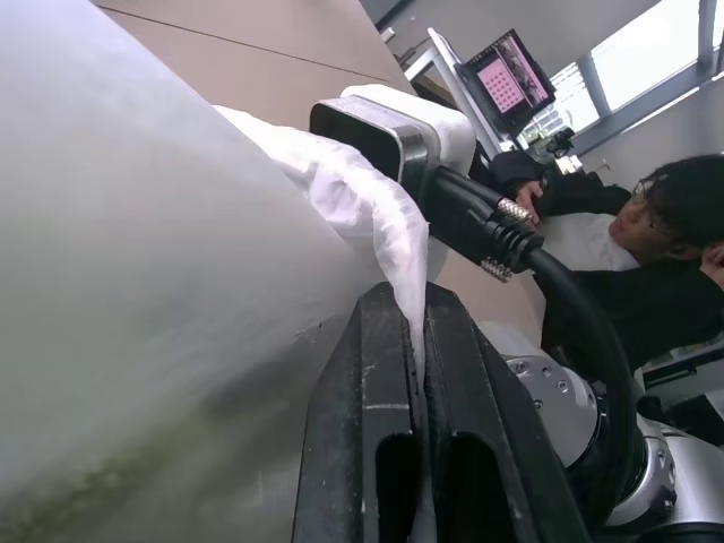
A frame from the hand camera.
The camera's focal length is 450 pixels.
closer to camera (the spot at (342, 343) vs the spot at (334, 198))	the spot at (342, 343)
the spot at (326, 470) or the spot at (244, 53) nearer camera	the spot at (326, 470)
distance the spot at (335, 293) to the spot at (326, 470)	4.8 cm
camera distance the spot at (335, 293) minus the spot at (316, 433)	3.9 cm
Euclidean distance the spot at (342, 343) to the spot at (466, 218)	5.6 cm
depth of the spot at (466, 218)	11.3 cm
